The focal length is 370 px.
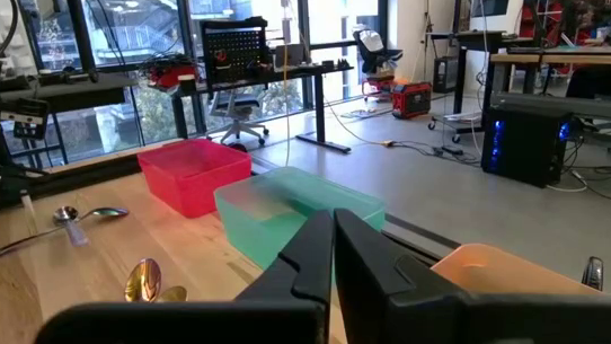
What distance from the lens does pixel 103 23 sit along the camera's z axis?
9.529ft

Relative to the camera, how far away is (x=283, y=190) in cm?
48.7

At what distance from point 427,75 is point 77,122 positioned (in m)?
3.90

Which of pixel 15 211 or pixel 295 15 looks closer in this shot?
pixel 15 211

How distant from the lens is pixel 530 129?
2524 millimetres

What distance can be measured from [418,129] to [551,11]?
1.52 metres

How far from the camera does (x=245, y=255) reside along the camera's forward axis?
43.9 centimetres

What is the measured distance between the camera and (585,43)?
2.87m

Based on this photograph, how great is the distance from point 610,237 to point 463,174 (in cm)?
100.8

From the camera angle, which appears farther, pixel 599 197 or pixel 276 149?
pixel 276 149

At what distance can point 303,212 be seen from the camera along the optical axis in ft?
1.68

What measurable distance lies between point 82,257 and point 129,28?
313.6cm

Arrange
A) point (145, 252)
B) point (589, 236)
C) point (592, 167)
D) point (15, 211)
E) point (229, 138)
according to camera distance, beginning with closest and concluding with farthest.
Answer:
point (145, 252)
point (15, 211)
point (589, 236)
point (592, 167)
point (229, 138)

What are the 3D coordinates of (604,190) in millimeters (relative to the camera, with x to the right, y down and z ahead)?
(1973, 118, 2439)

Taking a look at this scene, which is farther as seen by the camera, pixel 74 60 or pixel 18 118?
pixel 74 60

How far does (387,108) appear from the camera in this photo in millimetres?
4810

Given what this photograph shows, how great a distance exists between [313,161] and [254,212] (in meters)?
2.81

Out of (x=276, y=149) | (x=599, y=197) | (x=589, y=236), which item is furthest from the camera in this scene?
(x=276, y=149)

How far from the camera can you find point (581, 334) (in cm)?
3.6

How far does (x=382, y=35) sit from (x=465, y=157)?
6.952 ft

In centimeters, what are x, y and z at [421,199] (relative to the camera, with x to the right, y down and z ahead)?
(77.1, 17.9, 246.8)

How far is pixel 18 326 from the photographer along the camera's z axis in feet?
1.13

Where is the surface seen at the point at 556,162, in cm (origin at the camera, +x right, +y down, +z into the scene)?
(171.0, -6.3, 251.4)
